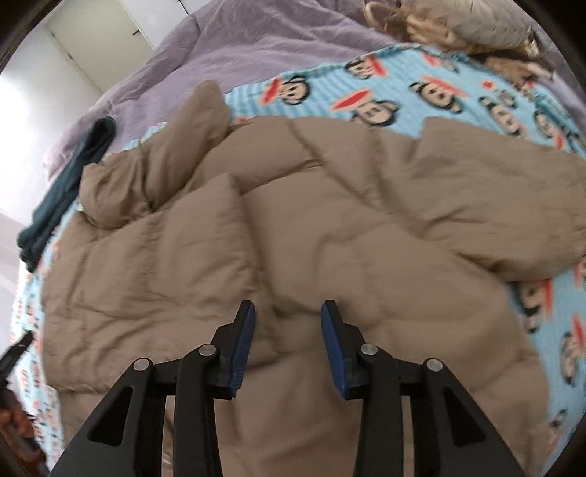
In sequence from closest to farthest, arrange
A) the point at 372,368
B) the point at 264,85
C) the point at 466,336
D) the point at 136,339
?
the point at 372,368
the point at 466,336
the point at 136,339
the point at 264,85

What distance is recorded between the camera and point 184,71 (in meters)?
0.443

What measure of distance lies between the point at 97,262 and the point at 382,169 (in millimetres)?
274

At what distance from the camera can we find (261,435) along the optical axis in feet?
0.310

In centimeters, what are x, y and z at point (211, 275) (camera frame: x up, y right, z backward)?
(-2.3, -5.3, -13.8)

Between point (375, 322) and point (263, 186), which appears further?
point (263, 186)

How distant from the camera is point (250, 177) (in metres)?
0.181

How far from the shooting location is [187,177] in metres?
0.195

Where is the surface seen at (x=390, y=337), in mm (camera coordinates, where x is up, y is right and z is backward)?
(-52, 53, -105)

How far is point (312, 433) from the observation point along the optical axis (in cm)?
8.9

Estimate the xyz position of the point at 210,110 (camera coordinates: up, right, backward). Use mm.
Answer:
(128, -81, -188)

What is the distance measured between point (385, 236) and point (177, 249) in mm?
147

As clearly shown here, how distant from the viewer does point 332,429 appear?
88 mm

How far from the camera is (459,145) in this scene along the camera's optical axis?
0.148m

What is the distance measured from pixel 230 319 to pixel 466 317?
138 millimetres

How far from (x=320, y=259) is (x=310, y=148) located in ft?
0.321

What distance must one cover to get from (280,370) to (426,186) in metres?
0.152

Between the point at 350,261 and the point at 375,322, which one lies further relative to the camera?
the point at 350,261

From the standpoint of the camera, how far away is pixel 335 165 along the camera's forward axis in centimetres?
16.8

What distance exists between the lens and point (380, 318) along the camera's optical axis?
112mm

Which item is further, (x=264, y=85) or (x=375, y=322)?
(x=264, y=85)

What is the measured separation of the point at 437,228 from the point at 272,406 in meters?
0.148

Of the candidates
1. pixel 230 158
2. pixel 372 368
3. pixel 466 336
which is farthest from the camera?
pixel 230 158
